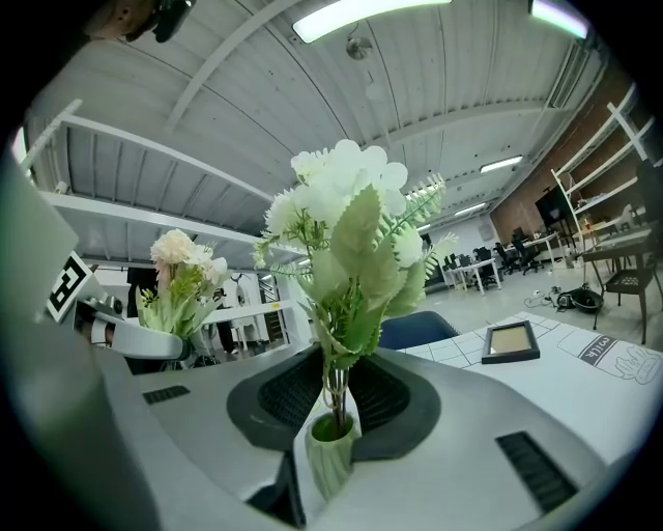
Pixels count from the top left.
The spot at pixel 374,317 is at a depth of 0.077 m.
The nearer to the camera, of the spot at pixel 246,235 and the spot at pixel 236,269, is the spot at pixel 246,235.
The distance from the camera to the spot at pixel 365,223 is 0.073 m.
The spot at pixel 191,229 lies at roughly 0.593 m from the camera.
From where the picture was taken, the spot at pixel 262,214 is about 1.360 m away.
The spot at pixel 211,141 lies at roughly 1.253 m from the camera.
